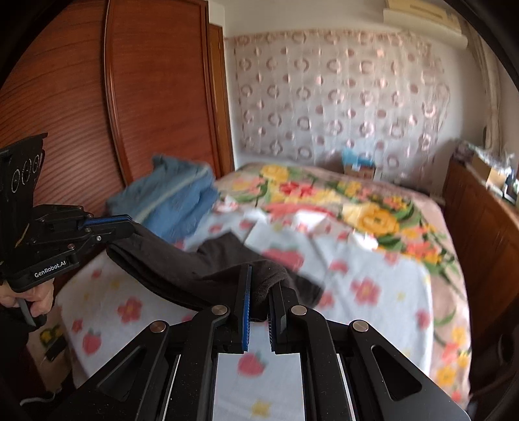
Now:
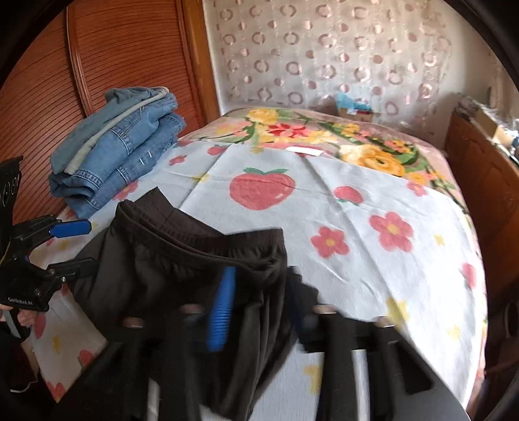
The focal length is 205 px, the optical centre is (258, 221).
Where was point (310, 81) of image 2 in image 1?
[319, 137]
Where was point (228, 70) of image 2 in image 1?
[244, 121]
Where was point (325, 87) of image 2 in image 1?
[332, 143]
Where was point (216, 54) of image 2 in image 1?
[233, 103]
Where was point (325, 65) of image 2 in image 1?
[333, 121]
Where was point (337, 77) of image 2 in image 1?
[344, 132]
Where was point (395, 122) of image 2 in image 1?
[396, 174]
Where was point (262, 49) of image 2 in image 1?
[276, 103]
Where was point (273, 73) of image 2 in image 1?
[285, 127]
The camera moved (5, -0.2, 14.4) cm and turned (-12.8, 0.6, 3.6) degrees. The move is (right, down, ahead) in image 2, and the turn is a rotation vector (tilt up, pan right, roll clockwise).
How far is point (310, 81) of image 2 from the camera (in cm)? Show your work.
Same point in image 1: (319, 137)
Lens distortion: too large to triangulate
Estimated depth ≈ 146.7 cm
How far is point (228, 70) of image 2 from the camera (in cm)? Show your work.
Same point in image 1: (244, 121)
Lens distortion: too large to triangulate
Estimated depth ≈ 162.7 cm
